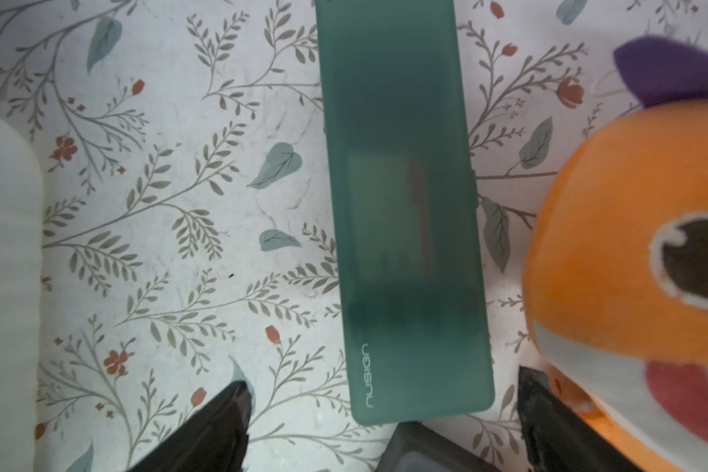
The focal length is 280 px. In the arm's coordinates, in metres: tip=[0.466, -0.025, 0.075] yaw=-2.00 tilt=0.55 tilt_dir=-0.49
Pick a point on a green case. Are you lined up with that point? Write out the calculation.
Green case: pixel (419, 368)
Going straight down, the gripper lands at: (383, 361)
Gap right in the picture ≈ 0.017 m
Gap up in the picture ≈ -0.003 m
Picture right, in the arm's axes = (cos(yaw), sin(yaw)) = (cos(-2.00), sin(-2.00)) = (-0.416, -0.909)
Picture up, in the arm's axes = (-sin(yaw), cos(yaw)) = (0.909, -0.416)
Move = gap right × picture right + gap up × picture up = 0.017 × (-0.416, -0.909) + (-0.003) × (0.909, -0.416) = (-0.010, -0.014) m
Target = tip + move = (0.466, -0.025) + (-0.010, -0.014) = (0.456, -0.039) m
Distance to move = √((-0.010)² + (-0.014)²) = 0.017 m
Lined up (within 0.02 m)? 0.017 < 0.02, so yes
